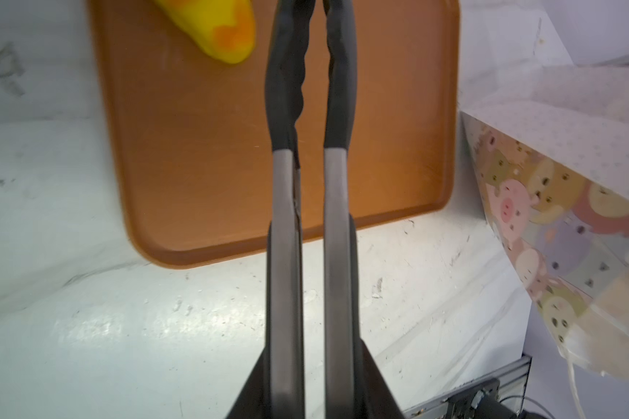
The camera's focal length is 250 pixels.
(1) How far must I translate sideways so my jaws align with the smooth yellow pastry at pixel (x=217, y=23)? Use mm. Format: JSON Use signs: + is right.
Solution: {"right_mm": -60}
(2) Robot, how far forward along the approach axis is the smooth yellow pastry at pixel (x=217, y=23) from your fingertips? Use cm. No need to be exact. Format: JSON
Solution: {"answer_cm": 13}
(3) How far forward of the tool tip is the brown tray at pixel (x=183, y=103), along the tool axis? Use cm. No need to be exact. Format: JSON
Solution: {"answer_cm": 13}
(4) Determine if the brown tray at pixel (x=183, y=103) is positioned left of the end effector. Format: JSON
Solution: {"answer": true}
